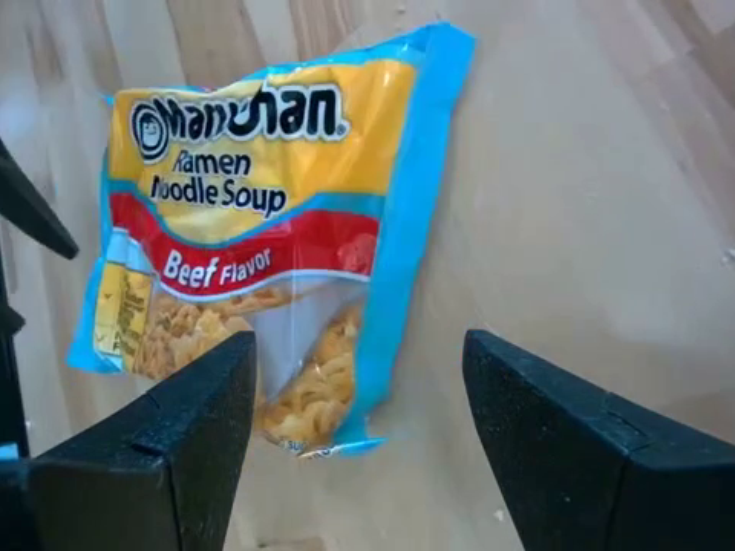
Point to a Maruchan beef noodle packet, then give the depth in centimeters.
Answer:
[259, 244], 13.7 centimeters

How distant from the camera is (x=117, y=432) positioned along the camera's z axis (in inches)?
2.40

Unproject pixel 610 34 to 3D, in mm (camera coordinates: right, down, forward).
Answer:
(55, -55, 117)

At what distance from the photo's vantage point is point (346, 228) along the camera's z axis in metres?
0.129

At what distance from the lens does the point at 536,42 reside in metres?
0.127

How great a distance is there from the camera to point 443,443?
13.8 cm

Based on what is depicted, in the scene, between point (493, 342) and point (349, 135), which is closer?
point (493, 342)

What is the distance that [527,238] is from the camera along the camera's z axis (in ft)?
0.415

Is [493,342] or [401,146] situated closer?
[493,342]

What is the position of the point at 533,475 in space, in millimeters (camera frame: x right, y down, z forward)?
(27, 33, 84)

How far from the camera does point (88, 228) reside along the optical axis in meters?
0.258

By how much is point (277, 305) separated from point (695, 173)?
0.098 meters

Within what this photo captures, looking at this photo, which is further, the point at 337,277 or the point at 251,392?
the point at 337,277

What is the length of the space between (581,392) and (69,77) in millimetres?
318

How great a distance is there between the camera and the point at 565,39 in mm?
123

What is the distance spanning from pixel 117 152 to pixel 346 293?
0.361 ft

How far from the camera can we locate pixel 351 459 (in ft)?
0.507
